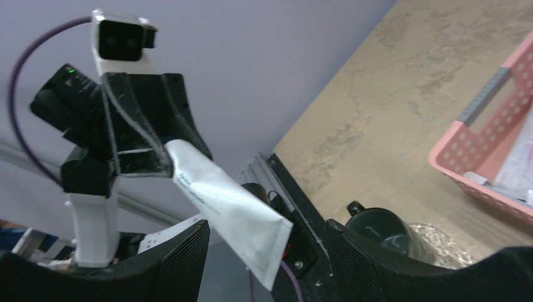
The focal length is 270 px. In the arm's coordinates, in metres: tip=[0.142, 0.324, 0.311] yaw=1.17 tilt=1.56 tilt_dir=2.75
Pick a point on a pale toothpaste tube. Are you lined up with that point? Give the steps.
Pale toothpaste tube: at (252, 228)
Where the gripper would land if lowered straight down: (278, 227)
Error right in the image ≈ -0.018 m
Error up in the image ≈ 0.007 m
Image right, in the arm's axes = (cos(yaw), sin(yaw)) = (cos(1.17), sin(1.17)) = (0.390, 0.921)
Image up, in the arm's axes = (-sin(yaw), cos(yaw)) = (-0.921, 0.390)
Move = error right · image right + error up · image up = -0.018 · (0.390, 0.921) + 0.007 · (-0.921, 0.390) = (-0.013, -0.014) m
New position = tip + move = (0.142, 0.324) + (-0.013, -0.014) = (0.129, 0.310) m
Distance to move = √((-0.013)² + (-0.014)²) = 0.019 m
Lined up (within 0.02 m)? 0.019 < 0.02, so yes
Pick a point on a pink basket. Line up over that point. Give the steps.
Pink basket: at (467, 151)
Where the gripper would land if lowered straight down: (278, 227)
Error right in the image ≈ 0.105 m
Error up in the image ≈ 0.165 m
Image right, in the arm's axes = (cos(yaw), sin(yaw)) = (cos(1.17), sin(1.17)) = (0.390, 0.921)
Image up, in the arm's axes = (-sin(yaw), cos(yaw)) = (-0.921, 0.390)
Move = error right · image right + error up · image up = 0.105 · (0.390, 0.921) + 0.165 · (-0.921, 0.390) = (-0.111, 0.161) m
New position = tip + move = (0.142, 0.324) + (-0.111, 0.161) = (0.031, 0.485) m
Distance to move = √((-0.111)² + 0.161²) = 0.196 m
Already lined up (within 0.02 m)? 0.196 ≥ 0.02, so no
